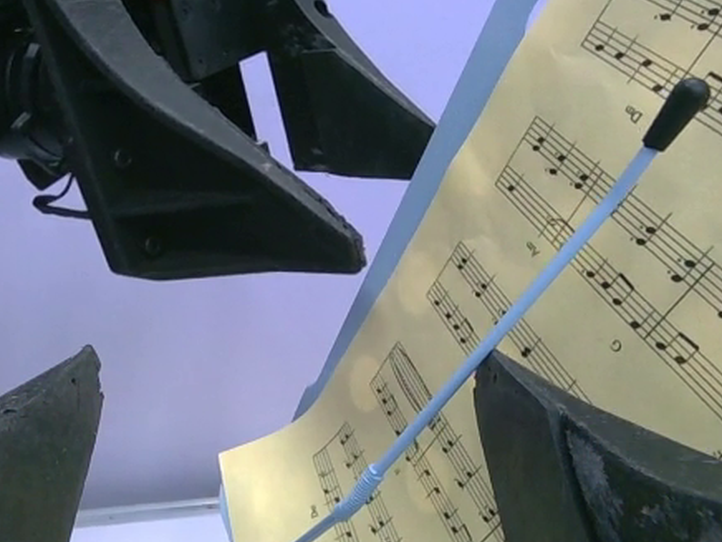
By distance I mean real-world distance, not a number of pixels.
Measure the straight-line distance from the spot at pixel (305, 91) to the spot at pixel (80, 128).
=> around 9.4 cm
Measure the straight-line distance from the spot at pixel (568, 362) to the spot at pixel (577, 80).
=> around 6.9 cm
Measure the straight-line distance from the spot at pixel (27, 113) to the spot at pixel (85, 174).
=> around 6.8 cm
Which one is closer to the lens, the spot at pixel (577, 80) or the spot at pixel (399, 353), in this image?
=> the spot at pixel (577, 80)
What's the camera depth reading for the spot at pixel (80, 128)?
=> around 18.1 cm
